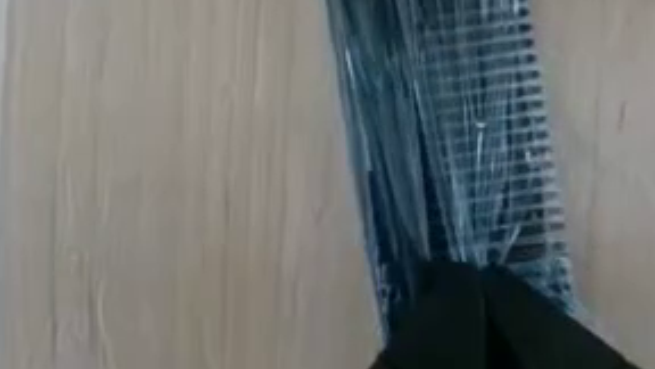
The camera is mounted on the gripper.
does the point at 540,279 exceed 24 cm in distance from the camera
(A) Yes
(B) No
(B) No
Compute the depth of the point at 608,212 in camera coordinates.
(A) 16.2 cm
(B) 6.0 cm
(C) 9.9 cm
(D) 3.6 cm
(C) 9.9 cm
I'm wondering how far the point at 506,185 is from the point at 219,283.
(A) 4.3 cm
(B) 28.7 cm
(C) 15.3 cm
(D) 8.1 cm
(A) 4.3 cm
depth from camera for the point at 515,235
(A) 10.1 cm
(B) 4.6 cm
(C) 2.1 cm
(A) 10.1 cm
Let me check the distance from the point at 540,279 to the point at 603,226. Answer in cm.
1.1 cm.
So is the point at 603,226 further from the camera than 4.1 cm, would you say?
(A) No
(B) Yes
(B) Yes
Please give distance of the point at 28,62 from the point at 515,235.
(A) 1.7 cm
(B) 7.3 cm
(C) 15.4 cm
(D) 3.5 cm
(B) 7.3 cm
